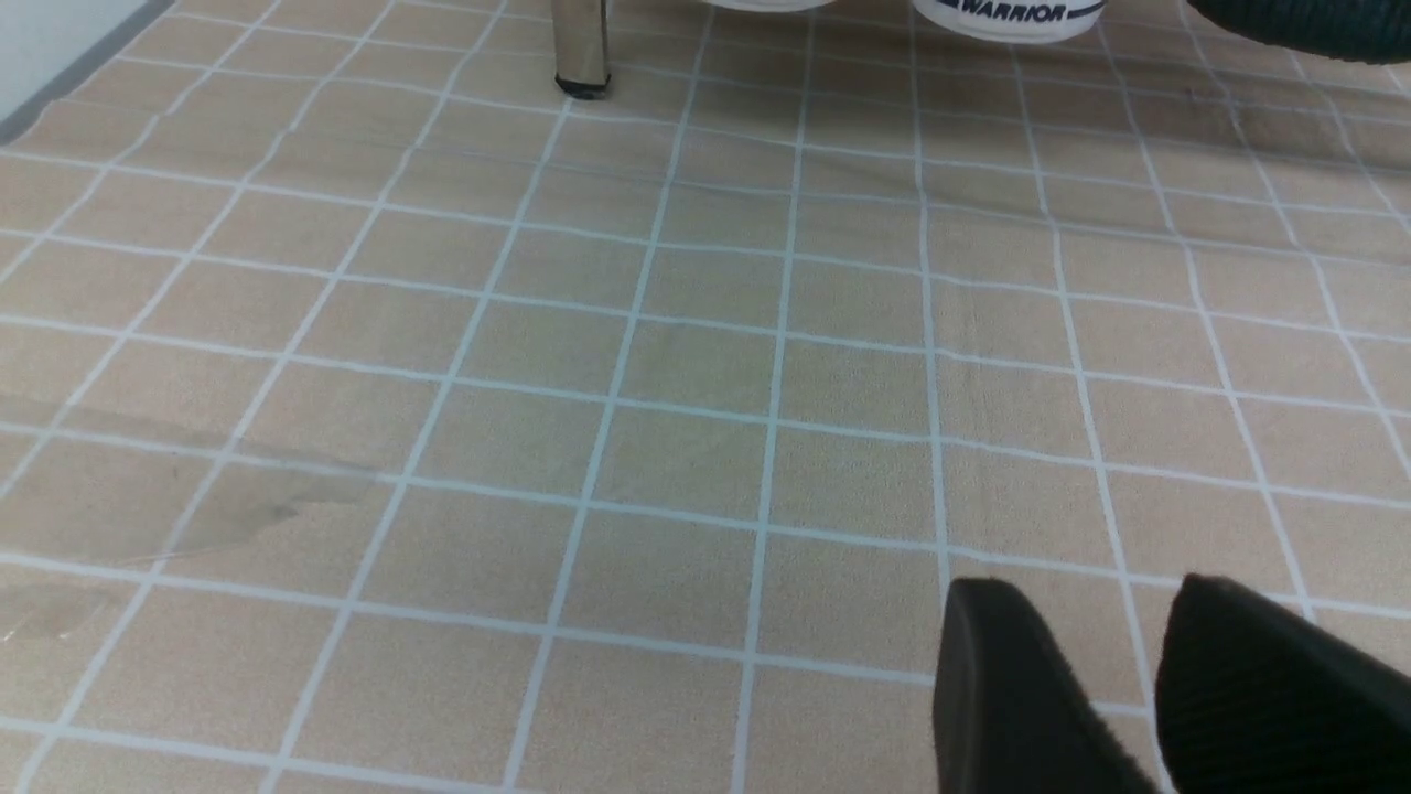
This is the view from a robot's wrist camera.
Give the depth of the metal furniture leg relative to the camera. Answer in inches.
about 14.9 inches
